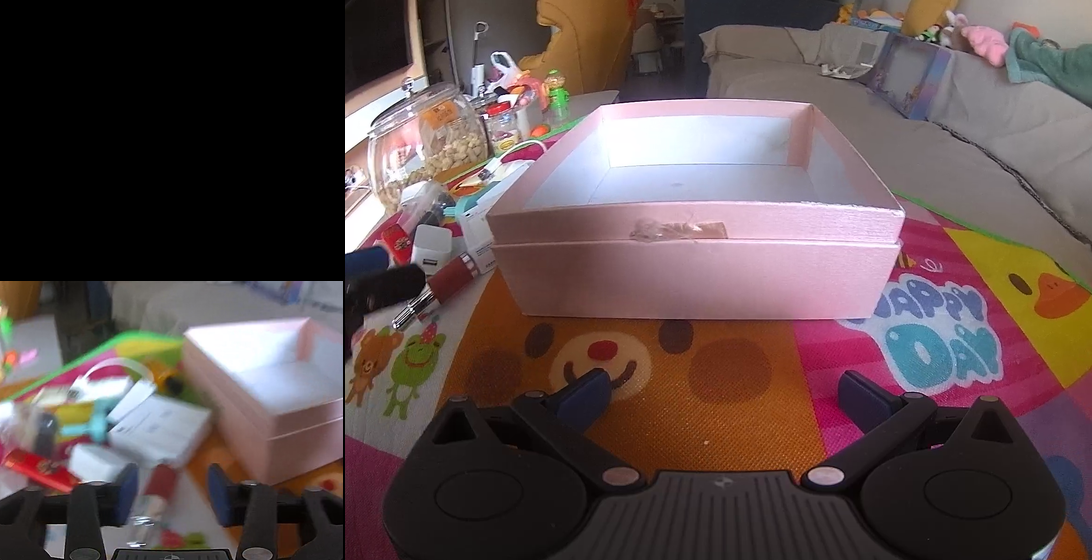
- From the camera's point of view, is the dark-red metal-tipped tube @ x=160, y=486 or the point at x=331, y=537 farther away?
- The dark-red metal-tipped tube @ x=160, y=486.
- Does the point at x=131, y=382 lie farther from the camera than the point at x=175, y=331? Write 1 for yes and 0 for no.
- 0
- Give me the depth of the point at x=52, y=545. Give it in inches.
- 7.0in.
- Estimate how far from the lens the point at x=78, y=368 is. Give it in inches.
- 16.0in.
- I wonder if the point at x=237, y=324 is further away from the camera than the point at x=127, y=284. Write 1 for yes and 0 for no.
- 0
